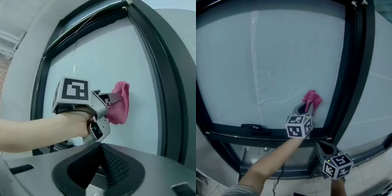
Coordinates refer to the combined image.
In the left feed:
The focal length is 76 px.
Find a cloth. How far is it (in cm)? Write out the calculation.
Pixel: (120, 110)
Opposite edges: (115, 124), (122, 81)
Size in pixels = √((122 - 115)² + (124 - 81)²) = 44 px
Physical size ≈ 14.6 cm
Depth = focal length × physical size / size in pixels = 76 × 14.6 / 44 = 25.2 cm
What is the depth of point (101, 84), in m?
0.339
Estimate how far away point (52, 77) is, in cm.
58.0
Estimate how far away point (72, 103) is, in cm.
13.8
